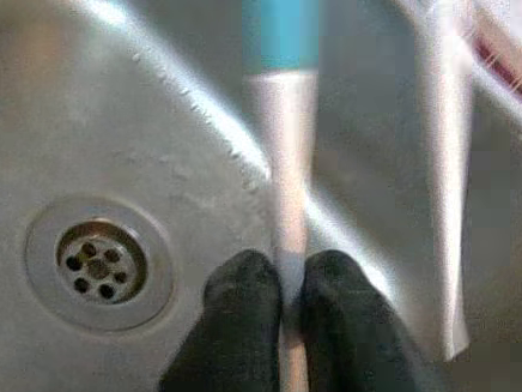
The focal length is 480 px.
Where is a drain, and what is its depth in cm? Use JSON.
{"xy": [99, 267], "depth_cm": 26.8}
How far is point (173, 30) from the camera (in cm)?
32.8
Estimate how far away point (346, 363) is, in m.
0.064
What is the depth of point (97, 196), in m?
0.286
